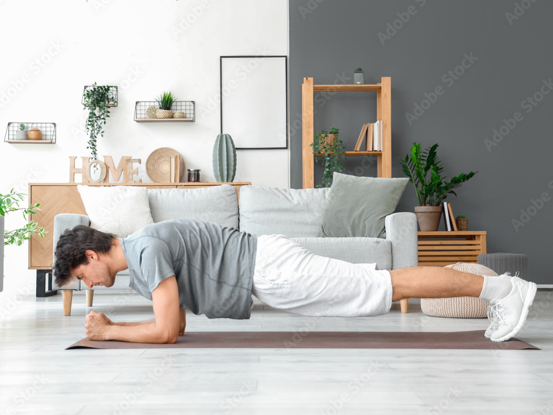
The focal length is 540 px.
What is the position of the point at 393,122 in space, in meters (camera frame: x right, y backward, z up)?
(1.04, -4.78, 0.75)

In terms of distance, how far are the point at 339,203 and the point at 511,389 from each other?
7.05 feet

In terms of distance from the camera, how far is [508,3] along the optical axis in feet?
15.7

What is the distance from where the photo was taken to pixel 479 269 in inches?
115

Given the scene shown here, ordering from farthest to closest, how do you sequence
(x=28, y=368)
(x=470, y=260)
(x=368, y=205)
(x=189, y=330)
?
(x=470, y=260)
(x=368, y=205)
(x=189, y=330)
(x=28, y=368)

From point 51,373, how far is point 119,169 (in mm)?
3124

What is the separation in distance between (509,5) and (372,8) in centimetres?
120

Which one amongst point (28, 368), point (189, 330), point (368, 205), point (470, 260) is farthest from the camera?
point (470, 260)

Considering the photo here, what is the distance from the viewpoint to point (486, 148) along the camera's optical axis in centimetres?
476

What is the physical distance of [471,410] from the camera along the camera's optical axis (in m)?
1.25

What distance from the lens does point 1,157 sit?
4.80 meters

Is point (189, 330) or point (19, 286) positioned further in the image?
point (19, 286)

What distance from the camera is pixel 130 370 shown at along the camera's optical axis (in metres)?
1.63

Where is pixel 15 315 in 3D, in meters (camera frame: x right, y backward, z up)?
(-1.49, -3.06, -0.62)

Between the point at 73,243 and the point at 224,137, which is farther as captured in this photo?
the point at 224,137

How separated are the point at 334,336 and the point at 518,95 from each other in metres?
3.47

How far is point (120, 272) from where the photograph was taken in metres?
3.04

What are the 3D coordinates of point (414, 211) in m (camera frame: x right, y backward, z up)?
(1.19, -4.65, -0.04)

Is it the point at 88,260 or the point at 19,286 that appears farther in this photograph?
the point at 19,286

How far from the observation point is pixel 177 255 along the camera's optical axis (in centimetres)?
191

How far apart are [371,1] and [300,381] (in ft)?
13.7

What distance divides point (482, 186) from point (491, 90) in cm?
86

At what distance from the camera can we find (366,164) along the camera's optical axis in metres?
4.79
